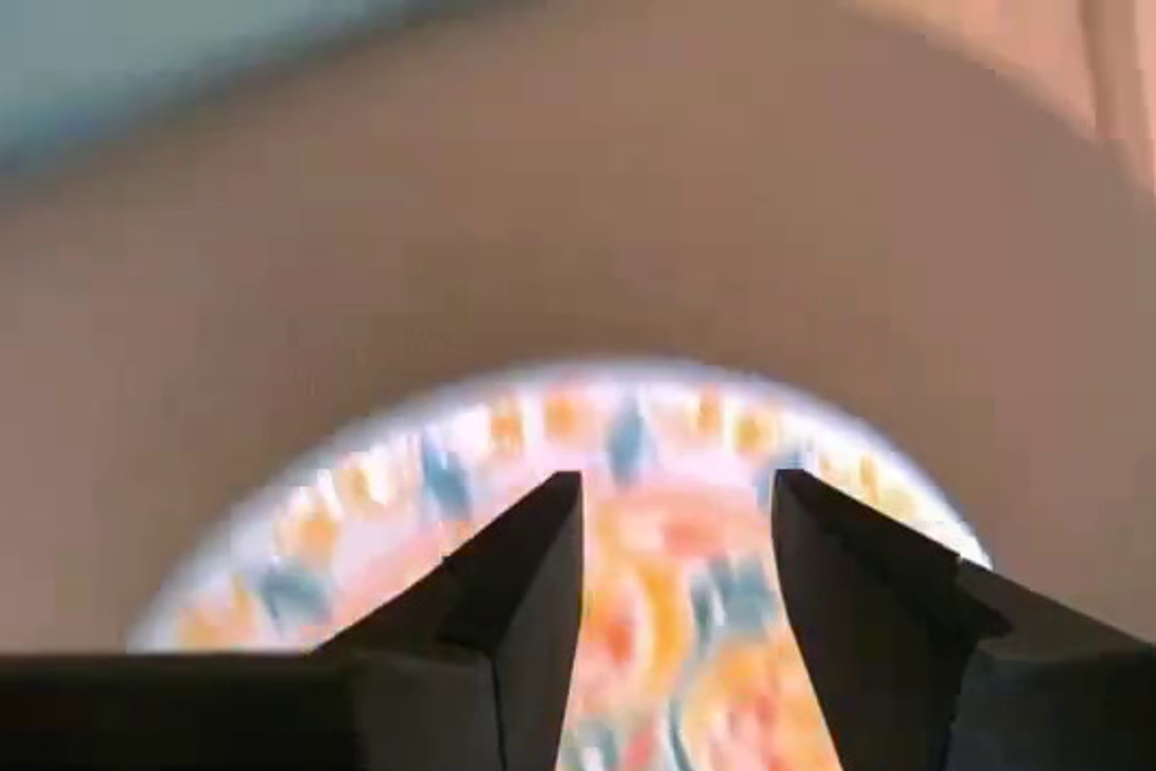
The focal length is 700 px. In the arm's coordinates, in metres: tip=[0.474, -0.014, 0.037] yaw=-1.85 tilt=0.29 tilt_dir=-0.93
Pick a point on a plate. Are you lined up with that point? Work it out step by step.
Plate: at (679, 433)
Spot straight below the gripper: (636, 462)
Gap right in the picture ≈ 0.009 m
Gap up in the picture ≈ 0.006 m
Picture right, in the arm's axes = (cos(yaw), sin(yaw)) = (cos(-1.85), sin(-1.85)) = (-0.276, -0.961)
Picture up, in the arm's axes = (-sin(yaw), cos(yaw)) = (0.961, -0.276)
Move = gap right * picture right + gap up * picture up = 0.009 * (-0.276, -0.961) + 0.006 * (0.961, -0.276) = (0.003, -0.010) m
Target = tip + move = (0.474, -0.014) + (0.003, -0.010) = (0.477, -0.024) m
Length of the move = sqrt(0.003^2 + (-0.010)^2) = 0.010 m
Lined up (within 0.02 m)? 0.010 < 0.02, so yes
